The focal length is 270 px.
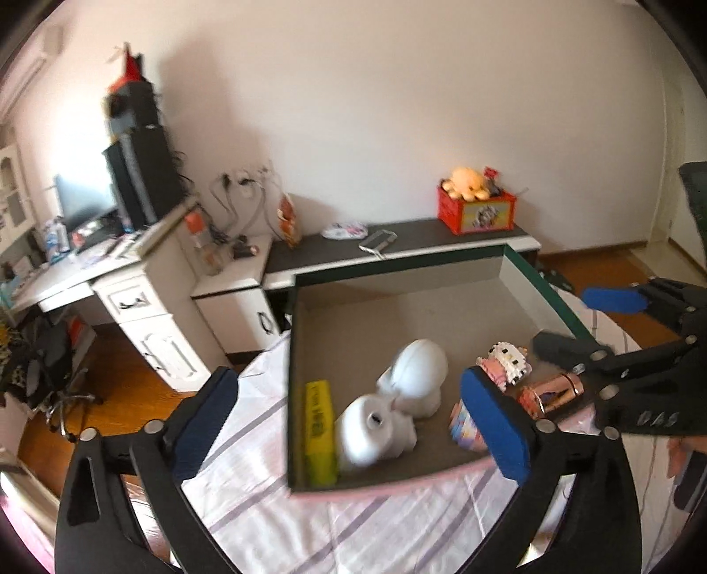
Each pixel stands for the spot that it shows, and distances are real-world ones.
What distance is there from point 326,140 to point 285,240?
1.578 ft

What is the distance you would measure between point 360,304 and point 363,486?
0.22 metres

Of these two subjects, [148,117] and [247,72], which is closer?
[148,117]

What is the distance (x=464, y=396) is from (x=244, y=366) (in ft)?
4.02

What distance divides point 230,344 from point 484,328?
1.08 m

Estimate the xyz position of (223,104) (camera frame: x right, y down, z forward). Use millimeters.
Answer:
(-500, -756, 835)

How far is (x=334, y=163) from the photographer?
1.05 meters

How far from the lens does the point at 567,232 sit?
1.34 m

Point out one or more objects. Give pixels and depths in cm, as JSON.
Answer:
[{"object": "yellow block", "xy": [318, 433], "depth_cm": 19.3}, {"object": "striped bedsheet", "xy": [264, 507], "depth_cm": 15.5}]

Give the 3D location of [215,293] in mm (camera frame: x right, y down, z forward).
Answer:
(-483, 11, 922)

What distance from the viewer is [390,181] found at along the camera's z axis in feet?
3.67

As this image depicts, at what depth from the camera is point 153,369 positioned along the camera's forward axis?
116.9cm

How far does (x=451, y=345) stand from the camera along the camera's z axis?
265 millimetres

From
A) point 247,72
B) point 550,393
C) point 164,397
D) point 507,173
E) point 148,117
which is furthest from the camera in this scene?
point 507,173

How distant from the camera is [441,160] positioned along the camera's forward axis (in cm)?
107.3

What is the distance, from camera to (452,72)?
2.694 feet

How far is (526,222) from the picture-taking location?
1.29 meters

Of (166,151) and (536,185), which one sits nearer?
(166,151)
